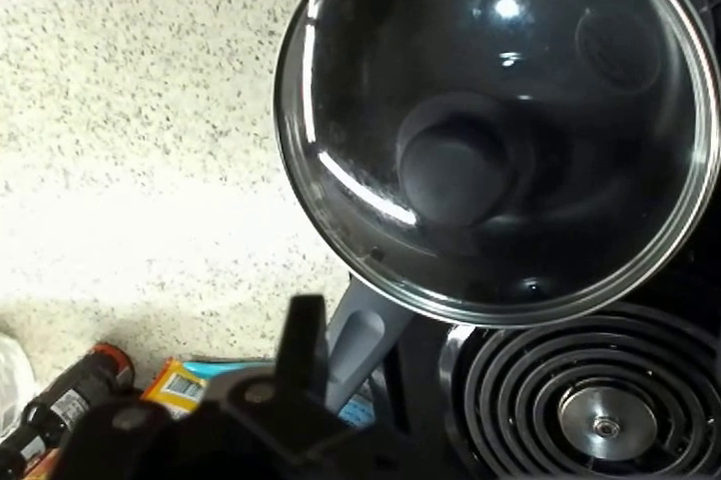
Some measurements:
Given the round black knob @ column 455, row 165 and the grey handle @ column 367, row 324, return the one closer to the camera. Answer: the round black knob
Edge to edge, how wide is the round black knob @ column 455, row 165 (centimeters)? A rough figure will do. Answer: approx. 4 centimeters
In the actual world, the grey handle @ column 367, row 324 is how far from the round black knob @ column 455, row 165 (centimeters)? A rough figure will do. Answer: approx. 15 centimeters
